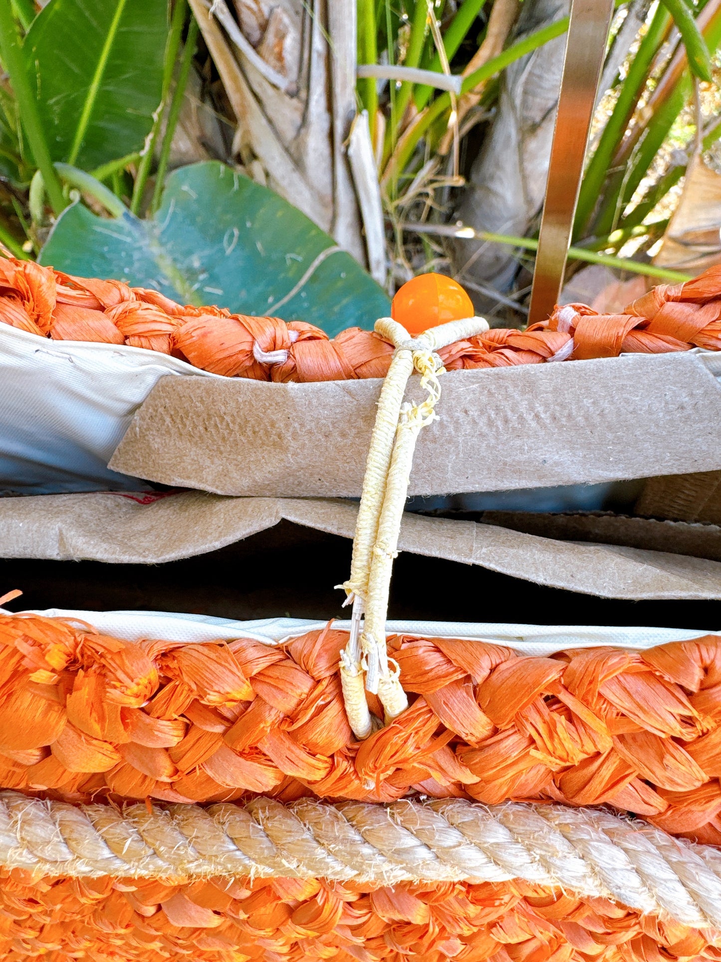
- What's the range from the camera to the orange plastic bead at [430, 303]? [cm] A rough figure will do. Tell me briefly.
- 26 cm from the camera.
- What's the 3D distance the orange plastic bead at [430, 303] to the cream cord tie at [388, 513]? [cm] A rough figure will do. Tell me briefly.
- Best guess: 10 cm.
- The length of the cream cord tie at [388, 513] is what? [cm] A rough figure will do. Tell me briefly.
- Maybe 9 cm.
